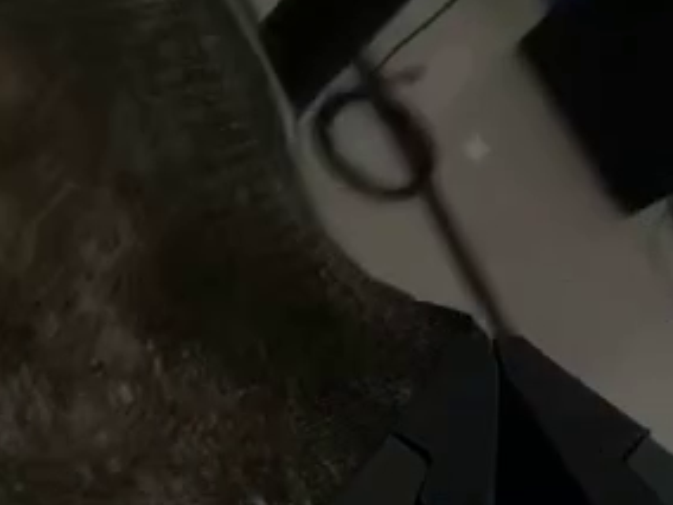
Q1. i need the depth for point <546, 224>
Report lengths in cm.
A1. 194.6 cm

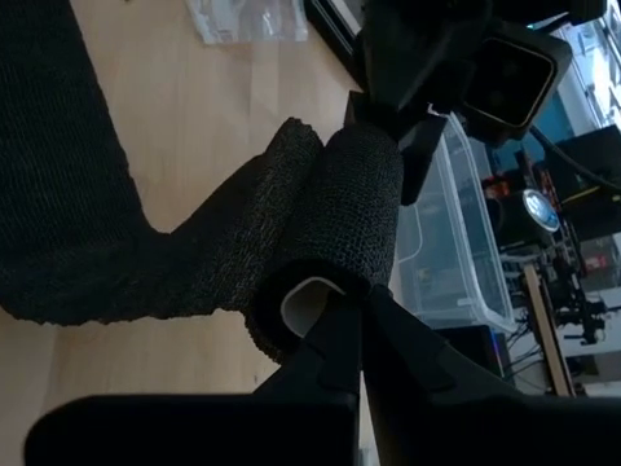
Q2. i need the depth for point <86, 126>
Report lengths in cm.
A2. 24.3 cm

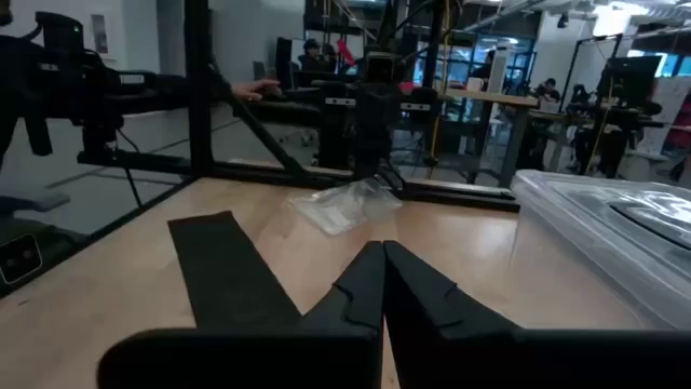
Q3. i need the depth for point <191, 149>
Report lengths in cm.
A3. 75.6 cm

